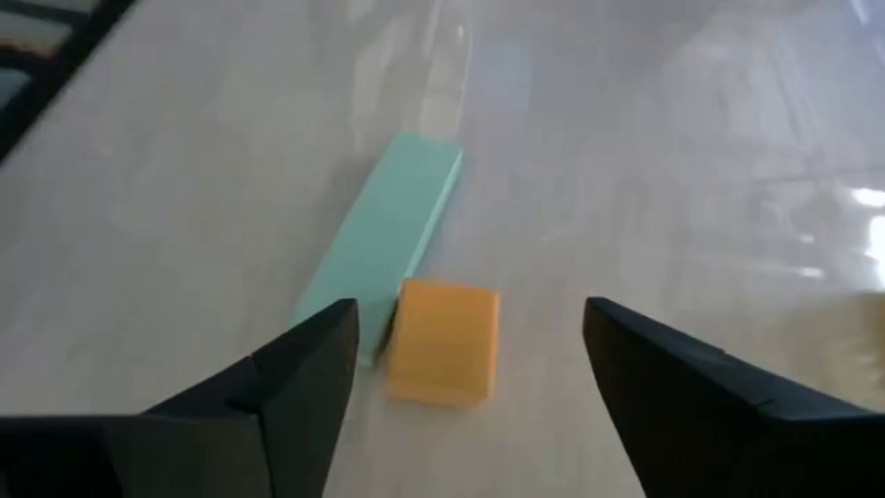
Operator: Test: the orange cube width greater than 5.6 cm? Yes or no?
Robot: No
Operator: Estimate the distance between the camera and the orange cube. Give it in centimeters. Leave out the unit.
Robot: 12.3
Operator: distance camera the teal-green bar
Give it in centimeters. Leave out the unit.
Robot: 15.2
